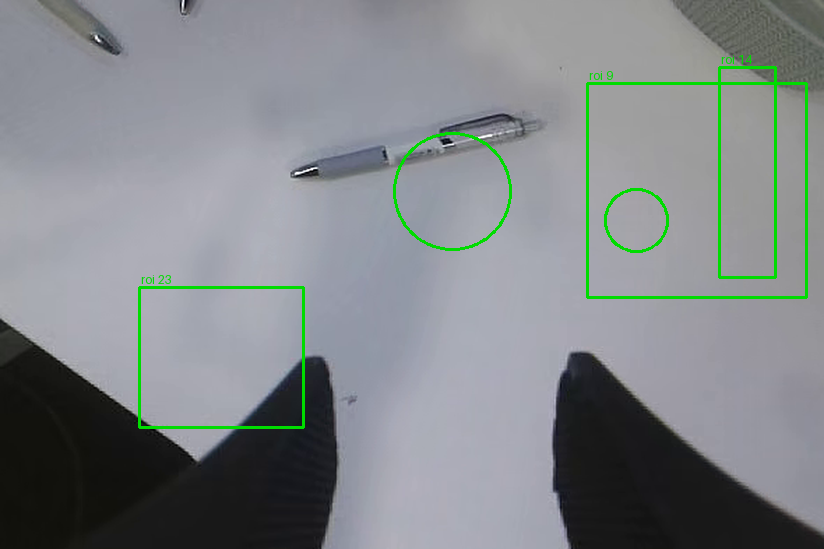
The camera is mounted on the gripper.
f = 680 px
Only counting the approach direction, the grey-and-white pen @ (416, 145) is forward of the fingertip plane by 28.1 centimeters.
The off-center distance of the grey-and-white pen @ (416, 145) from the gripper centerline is 1.0 centimeters to the left.
